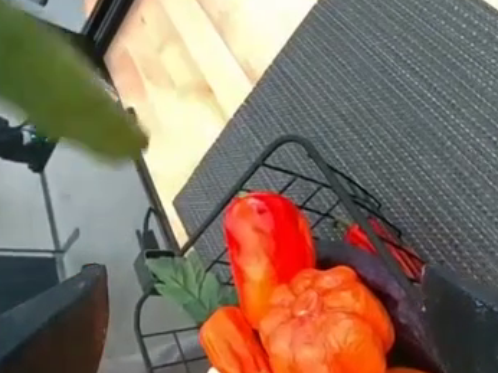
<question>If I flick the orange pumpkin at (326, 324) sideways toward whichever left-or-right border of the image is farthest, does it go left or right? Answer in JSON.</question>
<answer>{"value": "left"}</answer>
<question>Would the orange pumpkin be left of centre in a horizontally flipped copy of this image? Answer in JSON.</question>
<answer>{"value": "yes"}</answer>
